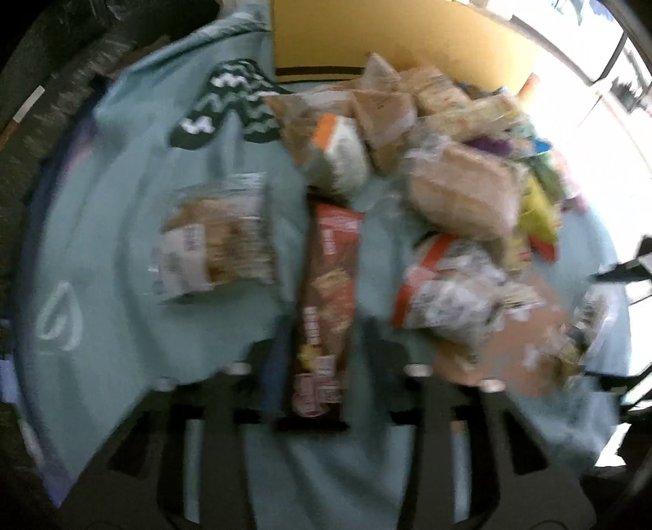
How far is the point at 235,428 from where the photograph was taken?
0.164 feet

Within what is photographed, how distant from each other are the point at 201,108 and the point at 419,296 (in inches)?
8.39

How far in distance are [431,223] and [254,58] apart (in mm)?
271

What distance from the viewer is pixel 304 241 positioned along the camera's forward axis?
0.466 feet

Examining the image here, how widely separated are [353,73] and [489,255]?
0.214 meters

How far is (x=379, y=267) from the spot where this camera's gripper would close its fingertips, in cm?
4.5

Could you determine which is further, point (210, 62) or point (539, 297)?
point (210, 62)

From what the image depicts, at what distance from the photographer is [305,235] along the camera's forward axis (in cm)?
14.4

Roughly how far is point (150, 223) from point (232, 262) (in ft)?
0.257

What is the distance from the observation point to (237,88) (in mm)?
170

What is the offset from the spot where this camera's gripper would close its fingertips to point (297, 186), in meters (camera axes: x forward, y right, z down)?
(0.027, -0.018, -0.082)

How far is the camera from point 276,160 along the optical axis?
16.5cm

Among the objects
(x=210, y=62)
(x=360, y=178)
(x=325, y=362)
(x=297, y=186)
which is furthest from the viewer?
(x=210, y=62)

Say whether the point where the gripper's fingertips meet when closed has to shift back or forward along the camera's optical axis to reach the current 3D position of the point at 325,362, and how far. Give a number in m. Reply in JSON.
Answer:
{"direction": "back", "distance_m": 0.020}

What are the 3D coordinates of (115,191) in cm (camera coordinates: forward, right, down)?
(13.5, -15.9, -5.2)

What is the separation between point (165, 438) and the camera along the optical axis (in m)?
0.043

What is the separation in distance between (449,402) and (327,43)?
26.5 cm

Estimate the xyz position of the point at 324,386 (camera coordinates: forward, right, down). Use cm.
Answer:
(10.7, -0.1, 6.0)

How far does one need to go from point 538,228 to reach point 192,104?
29.6 centimetres

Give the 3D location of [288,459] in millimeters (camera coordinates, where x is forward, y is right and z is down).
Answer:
(96, -19, 101)

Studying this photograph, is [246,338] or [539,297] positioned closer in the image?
[246,338]

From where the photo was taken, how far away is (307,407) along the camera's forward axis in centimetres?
10.4

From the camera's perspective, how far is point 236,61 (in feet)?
0.594

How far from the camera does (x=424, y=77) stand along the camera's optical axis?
0.178 metres

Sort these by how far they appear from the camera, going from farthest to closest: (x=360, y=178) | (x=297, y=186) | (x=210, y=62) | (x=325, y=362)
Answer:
(x=210, y=62)
(x=297, y=186)
(x=360, y=178)
(x=325, y=362)

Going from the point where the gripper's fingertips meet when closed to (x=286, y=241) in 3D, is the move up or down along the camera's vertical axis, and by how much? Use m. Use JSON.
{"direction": "up", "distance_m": 0.045}

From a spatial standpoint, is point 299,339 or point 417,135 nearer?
point 299,339
